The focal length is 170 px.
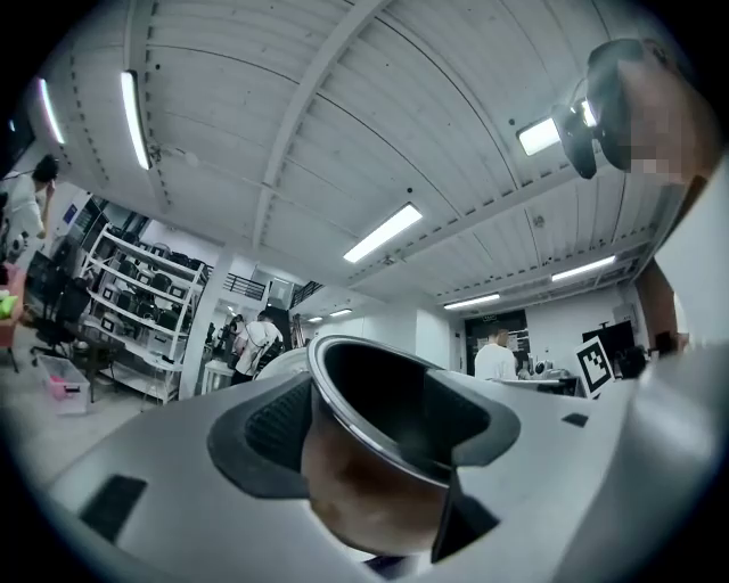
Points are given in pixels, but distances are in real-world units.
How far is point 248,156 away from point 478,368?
295.9 centimetres

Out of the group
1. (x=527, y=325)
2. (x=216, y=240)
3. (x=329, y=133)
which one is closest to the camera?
(x=329, y=133)

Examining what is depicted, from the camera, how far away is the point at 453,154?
1209 mm

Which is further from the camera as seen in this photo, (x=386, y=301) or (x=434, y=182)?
(x=386, y=301)

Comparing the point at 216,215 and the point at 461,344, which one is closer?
the point at 216,215

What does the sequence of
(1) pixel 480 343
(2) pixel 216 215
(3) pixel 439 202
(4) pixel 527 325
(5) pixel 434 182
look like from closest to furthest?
(5) pixel 434 182 → (3) pixel 439 202 → (2) pixel 216 215 → (4) pixel 527 325 → (1) pixel 480 343

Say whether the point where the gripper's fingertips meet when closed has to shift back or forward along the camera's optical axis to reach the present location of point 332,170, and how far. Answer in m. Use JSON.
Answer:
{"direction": "forward", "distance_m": 1.399}

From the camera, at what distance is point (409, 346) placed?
3488 millimetres

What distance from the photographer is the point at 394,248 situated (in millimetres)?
2626

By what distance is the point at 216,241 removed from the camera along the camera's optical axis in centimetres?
235.6

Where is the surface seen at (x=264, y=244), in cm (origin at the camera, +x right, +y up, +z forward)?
(-187.9, 83.5, 280.1)

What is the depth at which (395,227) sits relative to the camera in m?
1.627

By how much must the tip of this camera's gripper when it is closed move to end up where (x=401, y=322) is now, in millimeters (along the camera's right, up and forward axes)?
(745, -693, 3730)

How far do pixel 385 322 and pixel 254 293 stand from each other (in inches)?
203.40

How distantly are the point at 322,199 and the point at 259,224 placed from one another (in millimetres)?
1006

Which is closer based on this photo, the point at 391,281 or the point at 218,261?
the point at 218,261

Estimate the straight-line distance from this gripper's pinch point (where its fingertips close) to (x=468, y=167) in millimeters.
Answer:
1941

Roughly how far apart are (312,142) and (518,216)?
2458mm

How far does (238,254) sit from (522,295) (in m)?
5.936

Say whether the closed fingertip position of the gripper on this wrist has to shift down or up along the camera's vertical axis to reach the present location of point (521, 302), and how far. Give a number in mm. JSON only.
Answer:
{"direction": "down", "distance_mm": 270}

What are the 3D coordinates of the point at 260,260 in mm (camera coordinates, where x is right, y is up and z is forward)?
(-1907, 529, 2729)

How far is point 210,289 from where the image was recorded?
6.891ft

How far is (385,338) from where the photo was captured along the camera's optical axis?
4.014 m

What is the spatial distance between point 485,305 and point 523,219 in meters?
3.094

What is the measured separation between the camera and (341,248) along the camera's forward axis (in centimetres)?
277.3

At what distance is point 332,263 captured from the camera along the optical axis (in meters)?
3.244

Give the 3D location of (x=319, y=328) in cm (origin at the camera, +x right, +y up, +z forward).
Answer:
(-182.4, -143.7, 621.1)
